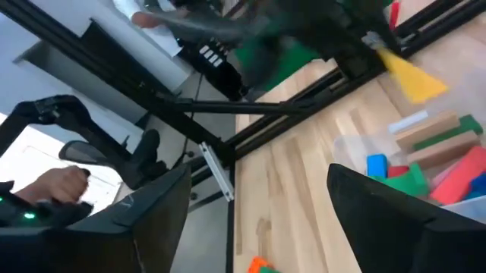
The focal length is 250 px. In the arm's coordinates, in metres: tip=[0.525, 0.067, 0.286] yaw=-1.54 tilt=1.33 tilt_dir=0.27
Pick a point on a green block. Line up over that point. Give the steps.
Green block: pixel (469, 124)
Going straight down, the gripper lands: below the picture
Error right in the picture ≈ 0.128 m
Error up in the picture ≈ 0.168 m
Picture right, in the arm's axes = (cos(yaw), sin(yaw)) = (cos(-1.54), sin(-1.54)) = (0.031, -1.000)
Picture up, in the arm's axes = (-sin(yaw), cos(yaw)) = (1.000, 0.031)
Move = error right * picture right + error up * picture up = 0.128 * (0.031, -1.000) + 0.168 * (1.000, 0.031) = (0.172, -0.123) m
Goal = tip + move = (0.525, 0.067) + (0.172, -0.123) = (0.697, -0.056) m
Distance to move = sqrt(0.172^2 + (-0.123)^2) = 0.211 m
Lined up already (within 0.02 m)? 0.211 >= 0.02, so no
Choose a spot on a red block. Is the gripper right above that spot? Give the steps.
Red block: pixel (449, 192)
Going straight down, the gripper lands: below the picture
Error right in the picture ≈ 0.065 m
Error up in the picture ≈ 0.095 m
Picture right, in the arm's axes = (cos(yaw), sin(yaw)) = (cos(-1.54), sin(-1.54)) = (0.031, -1.000)
Picture up, in the arm's axes = (-sin(yaw), cos(yaw)) = (1.000, 0.031)
Move = error right * picture right + error up * picture up = 0.065 * (0.031, -1.000) + 0.095 * (1.000, 0.031) = (0.097, -0.062) m
Goal = tip + move = (0.525, 0.067) + (0.097, -0.062) = (0.622, 0.005) m
Distance to move = sqrt(0.097^2 + (-0.062)^2) = 0.115 m
Lined up (within 0.02 m)? 0.115 >= 0.02, so no
